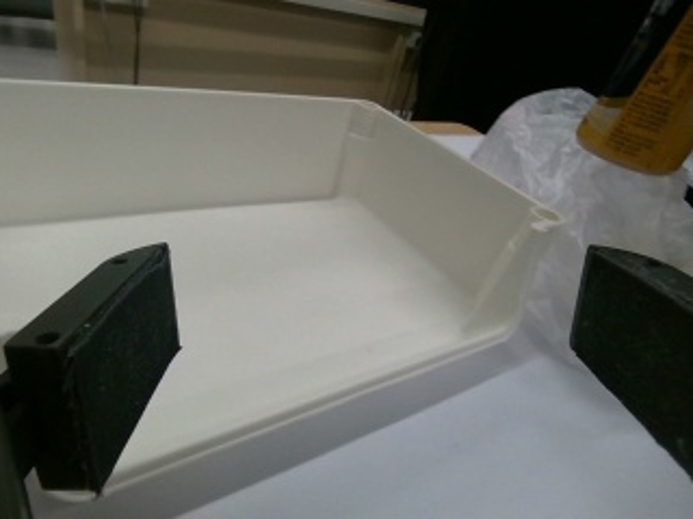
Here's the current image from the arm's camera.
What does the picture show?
Two black gripper fingers are in front of an empty white plastic tray on a white surface, with a clear plastic bag and a yellow-orange container to the right.
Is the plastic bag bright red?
No, the plastic bag is clear and whitish.
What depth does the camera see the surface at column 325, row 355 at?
24.7 centimetres.
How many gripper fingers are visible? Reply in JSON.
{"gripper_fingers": 2}
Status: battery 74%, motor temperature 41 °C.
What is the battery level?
The battery is at 74%.
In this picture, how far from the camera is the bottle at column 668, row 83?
25.1 centimetres.
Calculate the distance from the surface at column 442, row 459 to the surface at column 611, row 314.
14.4 centimetres.
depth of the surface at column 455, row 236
31.8 centimetres.
